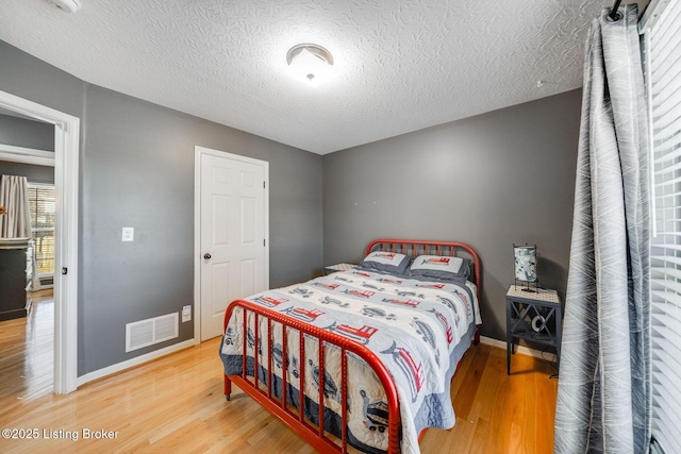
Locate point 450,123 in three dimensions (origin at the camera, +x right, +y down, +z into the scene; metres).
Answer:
(1.28, -1.20, 2.87)

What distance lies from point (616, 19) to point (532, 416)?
2221mm

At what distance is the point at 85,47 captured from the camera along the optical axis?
1.65m

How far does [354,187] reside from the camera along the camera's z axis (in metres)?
3.78

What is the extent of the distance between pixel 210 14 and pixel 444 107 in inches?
83.8

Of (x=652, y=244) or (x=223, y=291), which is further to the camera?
(x=223, y=291)

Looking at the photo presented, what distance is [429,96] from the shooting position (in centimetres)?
229

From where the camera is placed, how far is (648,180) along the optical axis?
943 mm

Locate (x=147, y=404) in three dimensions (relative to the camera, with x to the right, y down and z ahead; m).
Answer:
(-1.40, 1.29, 1.79)

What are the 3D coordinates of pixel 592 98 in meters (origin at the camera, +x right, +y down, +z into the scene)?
(1.07, -0.55, 1.05)

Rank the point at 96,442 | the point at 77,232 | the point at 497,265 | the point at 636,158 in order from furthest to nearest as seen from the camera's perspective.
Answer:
the point at 497,265, the point at 77,232, the point at 96,442, the point at 636,158

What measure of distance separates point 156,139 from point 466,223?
3.37 m

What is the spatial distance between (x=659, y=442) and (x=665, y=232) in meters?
0.80

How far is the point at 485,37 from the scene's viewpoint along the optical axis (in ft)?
5.12

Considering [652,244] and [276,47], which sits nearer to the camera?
[652,244]

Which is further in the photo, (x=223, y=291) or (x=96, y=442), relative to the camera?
(x=223, y=291)

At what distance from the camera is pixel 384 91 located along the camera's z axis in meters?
2.22

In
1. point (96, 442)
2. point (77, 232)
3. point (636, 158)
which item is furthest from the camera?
point (77, 232)

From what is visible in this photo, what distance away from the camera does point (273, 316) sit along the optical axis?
1.51m

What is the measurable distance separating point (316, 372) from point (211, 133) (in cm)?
275

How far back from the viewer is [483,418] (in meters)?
1.64

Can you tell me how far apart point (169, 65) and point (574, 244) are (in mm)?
2750

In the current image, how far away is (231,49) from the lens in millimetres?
1663
